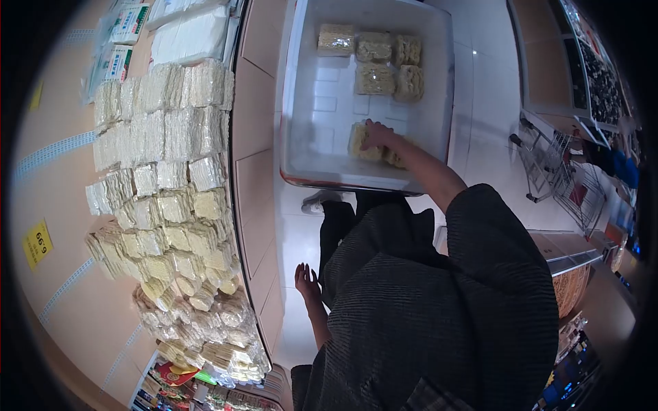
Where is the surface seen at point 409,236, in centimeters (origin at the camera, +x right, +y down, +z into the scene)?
(17.7, 5.6, 46.0)

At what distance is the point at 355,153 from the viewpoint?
2.391 feet

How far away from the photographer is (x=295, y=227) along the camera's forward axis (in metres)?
1.63

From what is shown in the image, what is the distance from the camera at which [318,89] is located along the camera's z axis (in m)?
0.68

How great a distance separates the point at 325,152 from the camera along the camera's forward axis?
0.79 meters

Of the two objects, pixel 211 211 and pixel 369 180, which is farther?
pixel 211 211

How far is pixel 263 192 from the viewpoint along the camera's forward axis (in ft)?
4.03

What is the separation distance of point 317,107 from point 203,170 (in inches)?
18.85

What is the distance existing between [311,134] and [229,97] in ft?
1.20

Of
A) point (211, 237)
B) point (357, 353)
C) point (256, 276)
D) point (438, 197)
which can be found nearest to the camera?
point (357, 353)

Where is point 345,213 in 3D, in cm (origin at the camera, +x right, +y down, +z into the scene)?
(8.0, 0.8, 127.4)

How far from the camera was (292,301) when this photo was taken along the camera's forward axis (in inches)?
80.45

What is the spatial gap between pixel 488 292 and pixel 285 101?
55.5cm

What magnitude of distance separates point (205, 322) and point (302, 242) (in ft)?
3.28

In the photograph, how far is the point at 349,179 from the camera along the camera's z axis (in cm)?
53.3

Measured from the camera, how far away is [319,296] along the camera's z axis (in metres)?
0.70

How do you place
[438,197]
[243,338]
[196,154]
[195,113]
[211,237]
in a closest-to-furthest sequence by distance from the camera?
[438,197], [195,113], [196,154], [211,237], [243,338]

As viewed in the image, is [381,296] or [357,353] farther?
[381,296]

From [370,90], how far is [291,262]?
152.6 centimetres

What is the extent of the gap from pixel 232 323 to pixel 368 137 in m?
1.09

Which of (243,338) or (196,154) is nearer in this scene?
(196,154)

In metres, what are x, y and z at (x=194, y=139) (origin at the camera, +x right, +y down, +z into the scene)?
(-0.435, -0.229, 0.527)

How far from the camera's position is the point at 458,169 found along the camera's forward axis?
1.47 metres
